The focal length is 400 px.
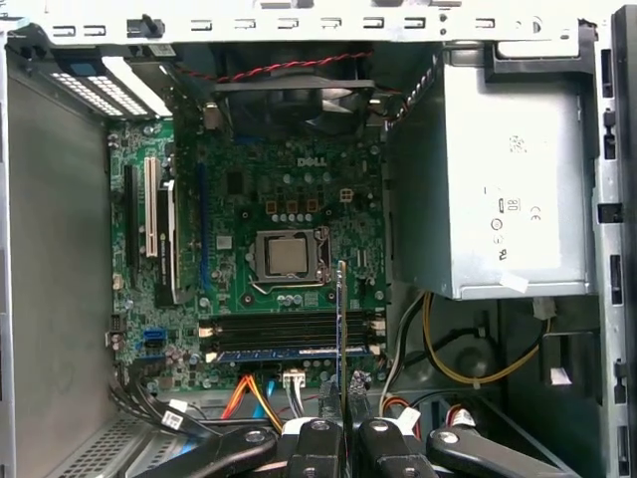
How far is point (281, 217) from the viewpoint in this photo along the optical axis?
0.35 metres

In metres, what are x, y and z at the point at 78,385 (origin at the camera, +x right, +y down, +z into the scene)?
(-0.181, 0.107, 0.296)

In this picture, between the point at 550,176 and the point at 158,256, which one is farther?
the point at 158,256

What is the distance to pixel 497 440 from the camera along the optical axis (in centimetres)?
28.1

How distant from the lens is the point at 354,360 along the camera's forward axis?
357mm

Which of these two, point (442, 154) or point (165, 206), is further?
point (165, 206)

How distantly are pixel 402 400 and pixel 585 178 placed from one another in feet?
0.71

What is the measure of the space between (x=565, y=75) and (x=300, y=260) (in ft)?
0.76

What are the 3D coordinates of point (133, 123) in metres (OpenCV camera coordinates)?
(-0.165, -0.108, 0.353)

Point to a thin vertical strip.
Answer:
[340, 319]

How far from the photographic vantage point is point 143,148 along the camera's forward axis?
1.154 ft

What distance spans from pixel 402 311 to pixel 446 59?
22.2 cm

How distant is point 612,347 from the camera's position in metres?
0.21

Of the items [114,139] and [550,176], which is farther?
[114,139]

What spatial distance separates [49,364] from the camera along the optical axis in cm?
26.6

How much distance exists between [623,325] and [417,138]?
0.539 ft

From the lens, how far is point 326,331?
1.146ft

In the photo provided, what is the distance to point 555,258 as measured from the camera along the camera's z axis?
8.63 inches

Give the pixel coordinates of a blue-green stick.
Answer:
[274,353]
